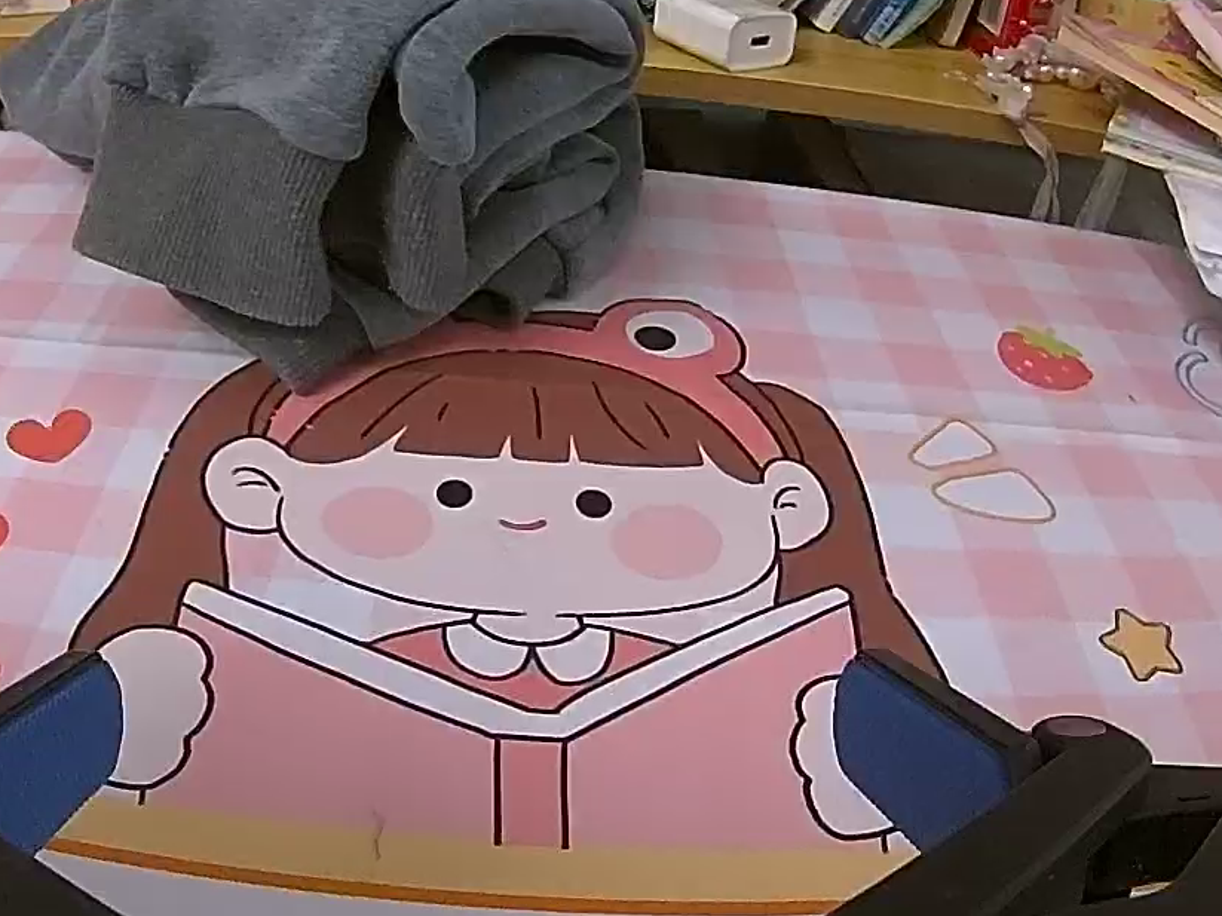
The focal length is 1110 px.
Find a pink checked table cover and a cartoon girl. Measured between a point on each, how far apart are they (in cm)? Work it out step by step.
Pink checked table cover: at (480, 643), depth ≈ 25.2 cm
Cartoon girl: at (547, 584), depth ≈ 26.8 cm
Gap across the image ≈ 2.0 cm
Depth gap = 26.8 - 25.2 = 1.6 cm
Straight-line distance = sqrt(gap across the image^2 + depth gap^2) = sqrt(2.0^2 + 1.6^2) = 2.6 cm
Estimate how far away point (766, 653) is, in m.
0.25
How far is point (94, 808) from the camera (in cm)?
20.8
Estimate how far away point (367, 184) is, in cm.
29.0
